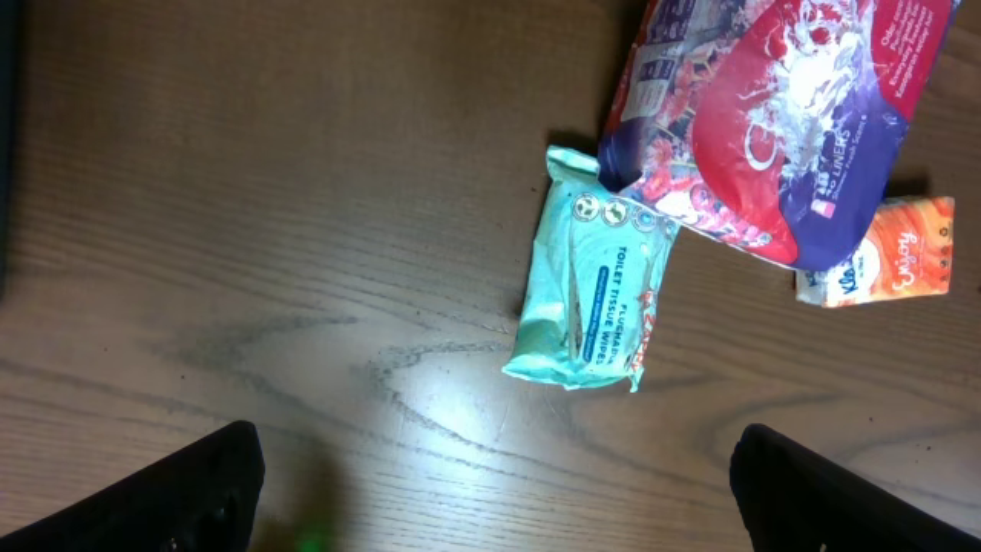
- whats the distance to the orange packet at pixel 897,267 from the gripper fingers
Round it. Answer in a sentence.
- Distance from the claw tips to the orange packet at pixel 897,267 is estimated at 27 cm.
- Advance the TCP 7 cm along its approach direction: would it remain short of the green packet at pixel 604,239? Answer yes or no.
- yes
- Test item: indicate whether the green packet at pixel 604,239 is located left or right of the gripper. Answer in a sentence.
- To center on the green packet at pixel 604,239, the arm must translate right.
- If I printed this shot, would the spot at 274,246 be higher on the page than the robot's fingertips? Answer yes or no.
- Yes.
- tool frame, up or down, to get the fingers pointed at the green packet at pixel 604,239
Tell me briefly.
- Go down.
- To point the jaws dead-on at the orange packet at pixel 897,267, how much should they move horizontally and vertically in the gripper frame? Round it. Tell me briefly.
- The gripper should go 21 cm right and 4 cm down.
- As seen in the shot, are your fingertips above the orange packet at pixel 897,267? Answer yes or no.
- No.
